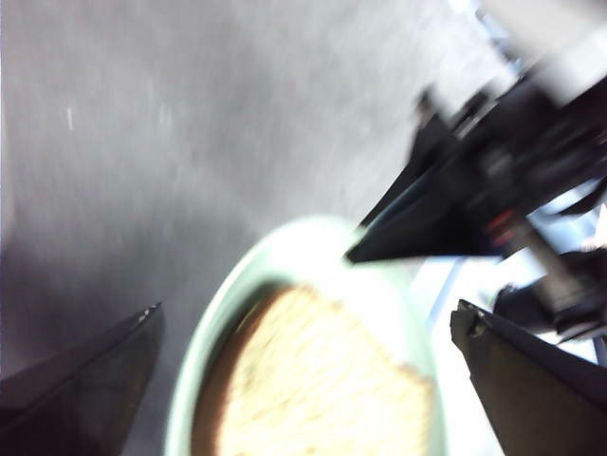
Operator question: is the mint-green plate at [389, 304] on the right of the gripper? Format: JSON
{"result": true}
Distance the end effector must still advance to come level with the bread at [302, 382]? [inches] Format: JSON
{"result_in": 0.4}
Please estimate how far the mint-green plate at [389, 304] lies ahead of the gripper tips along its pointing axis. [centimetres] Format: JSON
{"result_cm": 10.8}
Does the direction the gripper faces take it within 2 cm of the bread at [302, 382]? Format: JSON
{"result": false}
